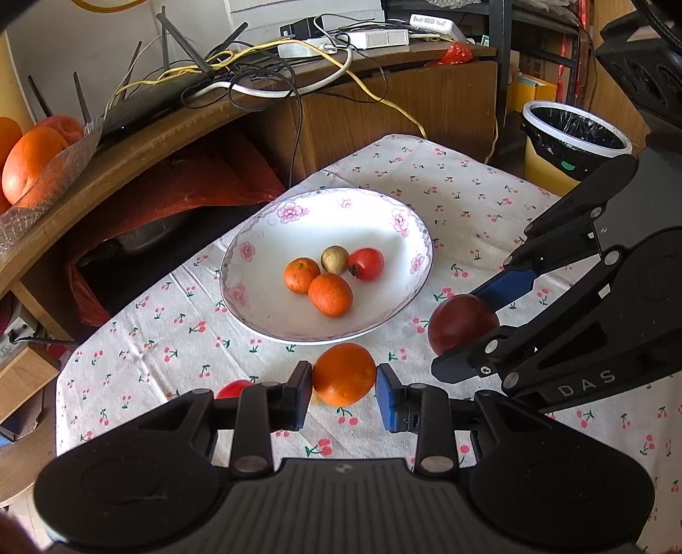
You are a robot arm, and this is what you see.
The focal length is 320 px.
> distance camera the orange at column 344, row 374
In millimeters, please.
142 mm
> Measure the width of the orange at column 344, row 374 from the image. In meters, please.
0.032 m
